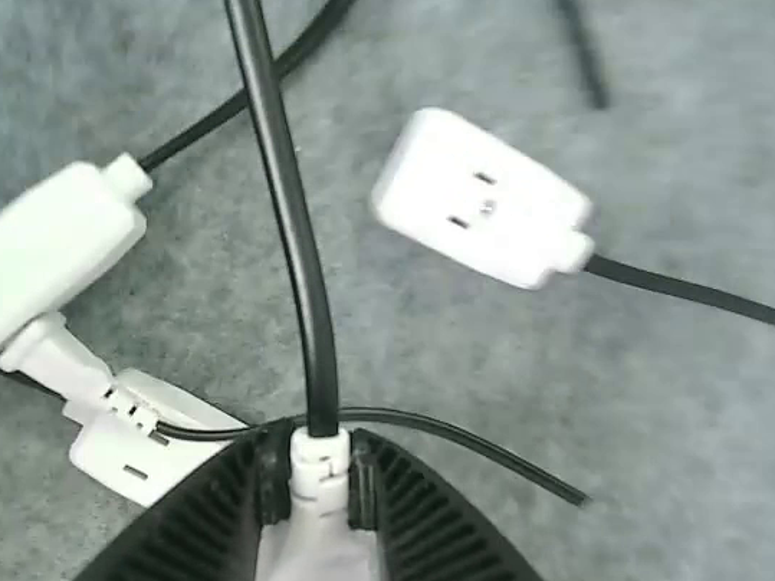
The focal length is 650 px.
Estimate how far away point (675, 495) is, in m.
0.232
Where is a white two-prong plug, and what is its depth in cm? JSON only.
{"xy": [308, 564], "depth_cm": 12.6}
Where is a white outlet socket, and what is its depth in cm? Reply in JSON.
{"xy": [480, 197], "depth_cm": 16.1}
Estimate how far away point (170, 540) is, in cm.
9.4
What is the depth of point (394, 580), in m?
0.093
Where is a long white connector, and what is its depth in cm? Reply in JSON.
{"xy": [25, 276], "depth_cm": 14.3}
